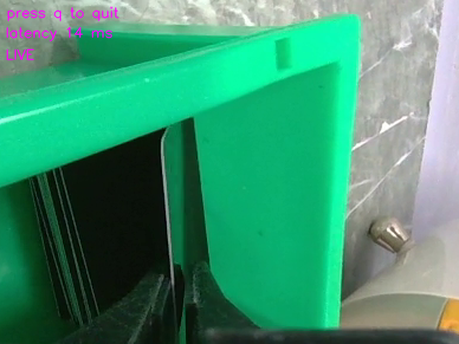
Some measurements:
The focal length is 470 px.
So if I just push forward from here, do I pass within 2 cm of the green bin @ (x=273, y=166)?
Nope
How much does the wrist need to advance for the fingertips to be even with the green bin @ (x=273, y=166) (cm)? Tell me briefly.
Looks like 2.1 cm.
